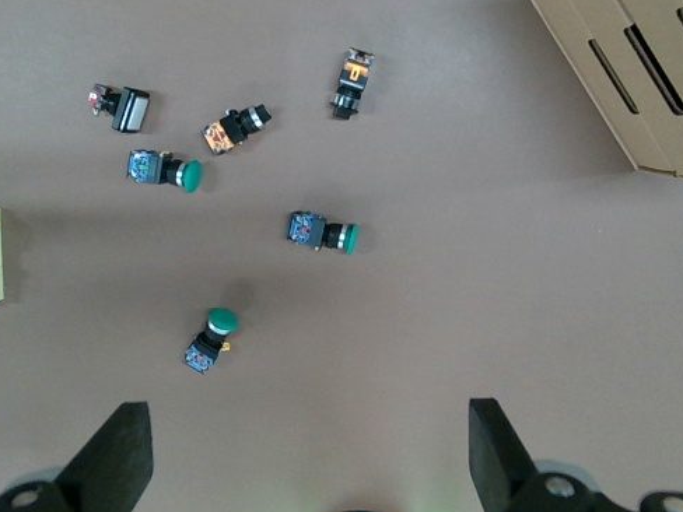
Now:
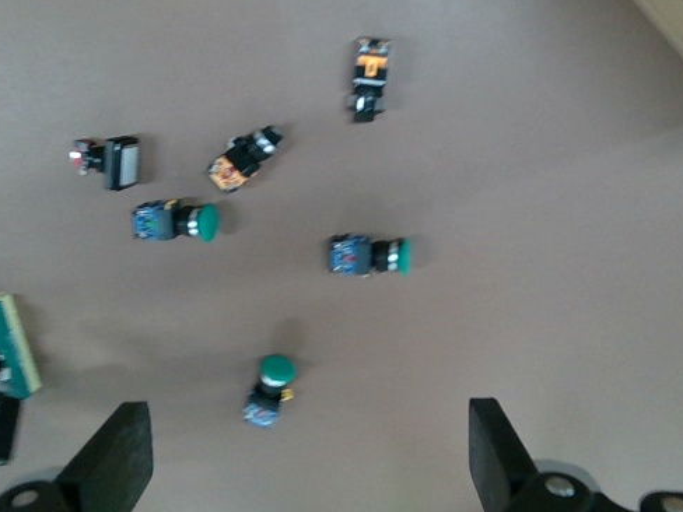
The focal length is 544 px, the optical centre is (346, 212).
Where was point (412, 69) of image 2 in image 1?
[388, 84]
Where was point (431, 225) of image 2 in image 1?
[380, 218]
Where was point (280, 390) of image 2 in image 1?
[222, 340]
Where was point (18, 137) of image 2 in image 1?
[47, 72]
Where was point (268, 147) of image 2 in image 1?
[257, 122]
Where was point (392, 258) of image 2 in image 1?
[342, 237]
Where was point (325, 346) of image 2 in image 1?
[269, 307]
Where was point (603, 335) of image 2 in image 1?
[508, 342]
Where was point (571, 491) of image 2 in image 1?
on the gripper
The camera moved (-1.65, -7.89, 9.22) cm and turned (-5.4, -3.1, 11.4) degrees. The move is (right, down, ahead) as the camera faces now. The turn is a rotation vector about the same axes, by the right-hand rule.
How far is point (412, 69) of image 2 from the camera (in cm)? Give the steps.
Match in image 1: (388, 84)
Lens distortion: small
With the camera's turn undone = (388, 84) rotated by (5.4, 3.1, -11.4) degrees = (387, 19)
Parallax in y = 19 - 69 = -50 px
Pixels from centre = 19 - 212 = -193 px
Depth = (focal length * move down - pixels from centre * move ahead) / parallax = (544 * (-7.89) - (-193) * 9.22) / (-50) = (-4292.16 - (-1779.46)) / (-50) = -2512.7 / (-50) = 50.3 cm
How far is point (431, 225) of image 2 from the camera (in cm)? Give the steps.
Match in image 1: (380, 218)
Lens distortion: small
With the camera's turn undone = (380, 218) rotated by (5.4, 3.1, -11.4) degrees = (405, 157)
Parallax in y = 157 - 225 = -68 px
Pixels from centre = 157 - 212 = -55 px
Depth = (focal length * move down - pixels from centre * move ahead) / parallax = (544 * (-7.89) - (-55) * 9.22) / (-68) = (-4292.16 - (-507.1)) / (-68) = -3785.06 / (-68) = 55.7 cm
